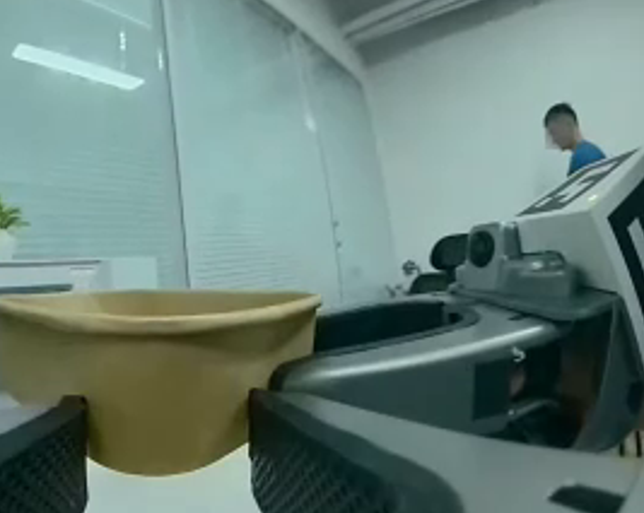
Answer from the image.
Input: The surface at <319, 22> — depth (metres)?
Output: 2.329 m
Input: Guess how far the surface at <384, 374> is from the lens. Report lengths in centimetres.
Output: 11.6 cm
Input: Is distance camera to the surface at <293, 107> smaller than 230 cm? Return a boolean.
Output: true
